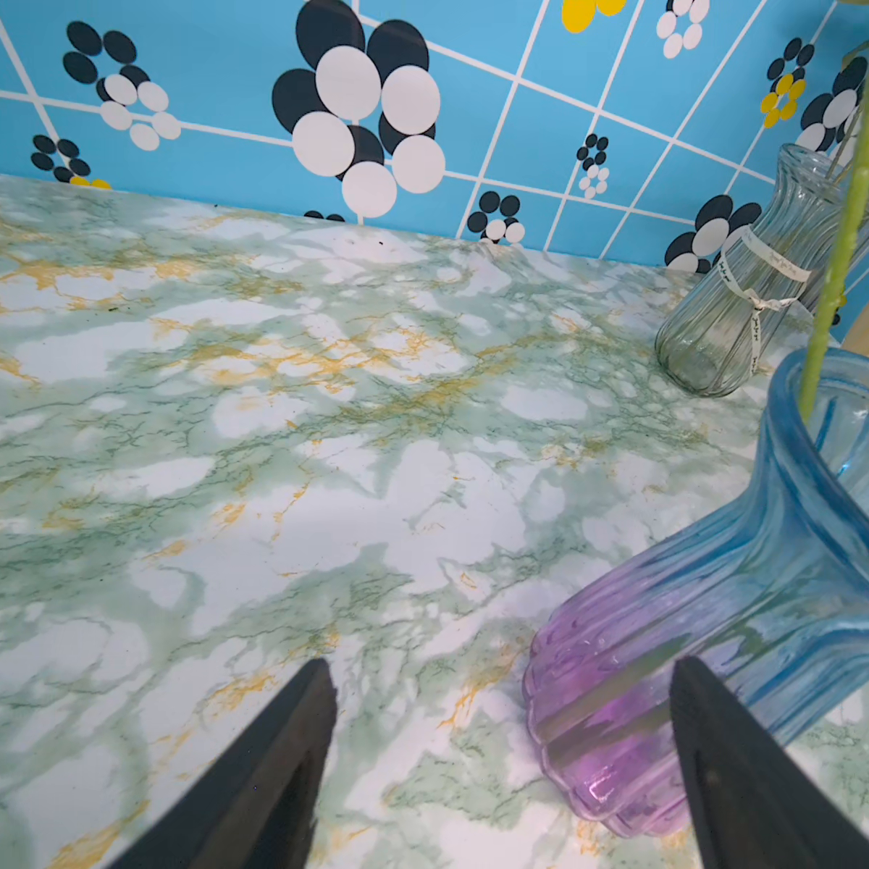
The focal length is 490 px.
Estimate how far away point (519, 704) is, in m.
0.271
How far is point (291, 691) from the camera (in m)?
0.079
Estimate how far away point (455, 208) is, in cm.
55.4
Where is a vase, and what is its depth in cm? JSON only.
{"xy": [719, 327], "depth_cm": 48.0}
